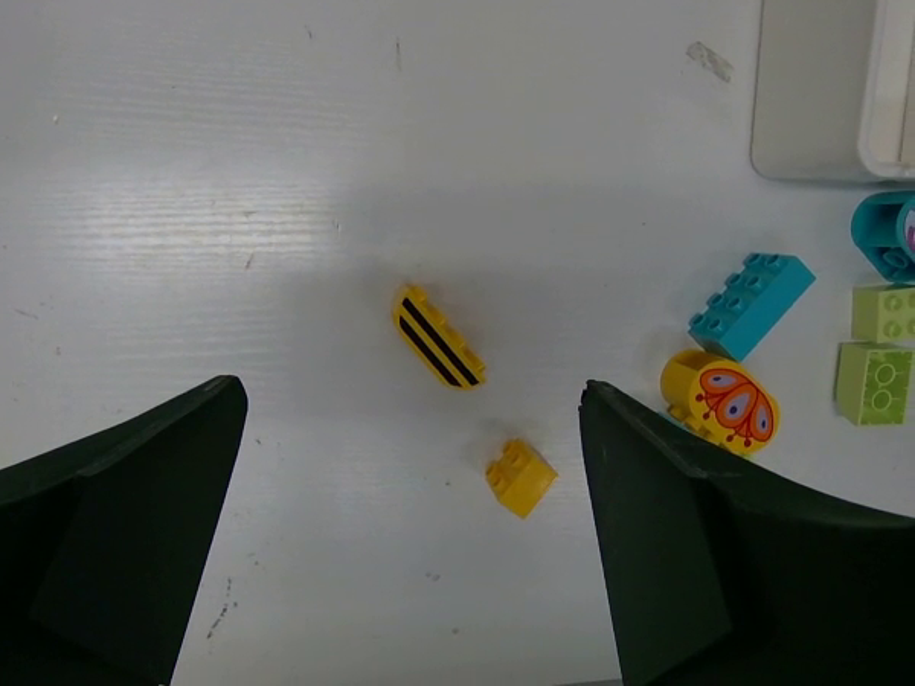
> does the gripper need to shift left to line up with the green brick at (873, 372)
No.
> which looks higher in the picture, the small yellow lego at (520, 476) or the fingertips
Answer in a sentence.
The fingertips are higher in the picture.
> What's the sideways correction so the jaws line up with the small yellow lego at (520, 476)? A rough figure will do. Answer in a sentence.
The lateral offset of the small yellow lego at (520, 476) from the gripper fingertips is 6 centimetres to the right.
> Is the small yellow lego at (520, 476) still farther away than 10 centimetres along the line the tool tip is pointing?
No.
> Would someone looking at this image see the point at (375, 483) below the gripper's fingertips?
Yes.
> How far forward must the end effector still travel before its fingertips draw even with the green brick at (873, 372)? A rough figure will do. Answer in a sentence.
The approach-axis offset between the TCP and the green brick at (873, 372) is 12 centimetres.
